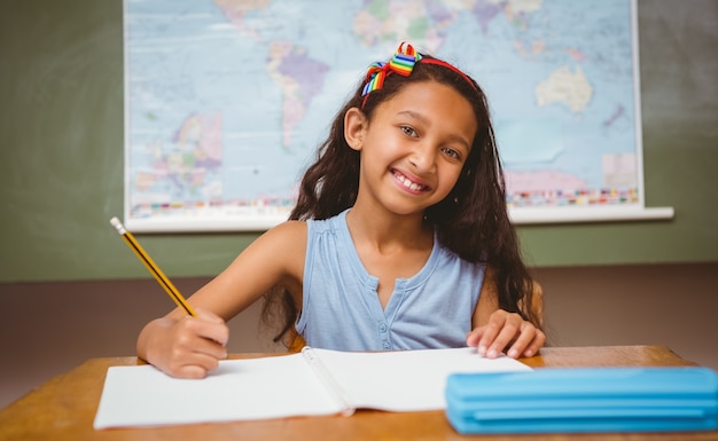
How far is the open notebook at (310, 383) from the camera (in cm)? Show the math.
Endpoints: (101, 391), (527, 369)
True size ≈ 38.8 cm
Apparent size = √((527 − 101)² + (391 − 369)²) = 427 px
Focal length ≈ 680 px
Distance = focal length × true size / apparent size = 680 × 38.8 / 427 = 61.8 cm
